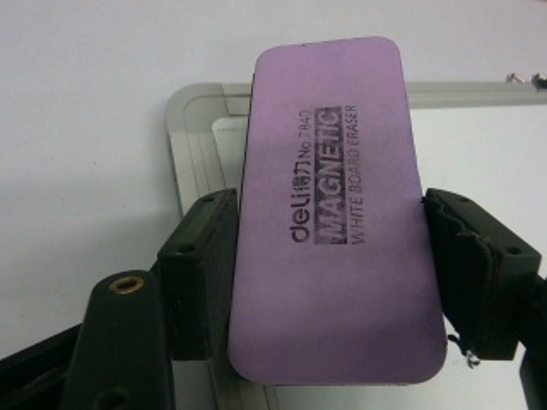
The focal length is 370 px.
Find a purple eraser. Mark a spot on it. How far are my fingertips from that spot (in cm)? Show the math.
Where the fingertips would meet: pixel (327, 230), depth ≈ 11.4 cm
Purple eraser: pixel (337, 323), depth ≈ 8.4 cm
Forward = object depth − fingertip depth = 8.4 − 11.4 = -3.0 cm
Right of the fingertips ≈ 0.0 cm
Down from the fingertips ≈ 1.9 cm
Straight-line distance = √(forward² + right² + down²) = √((-3.0)² + 0.0² + 1.9²) = 3.6 cm
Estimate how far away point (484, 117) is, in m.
0.20
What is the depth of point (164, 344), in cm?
5.5
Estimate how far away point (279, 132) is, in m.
0.11
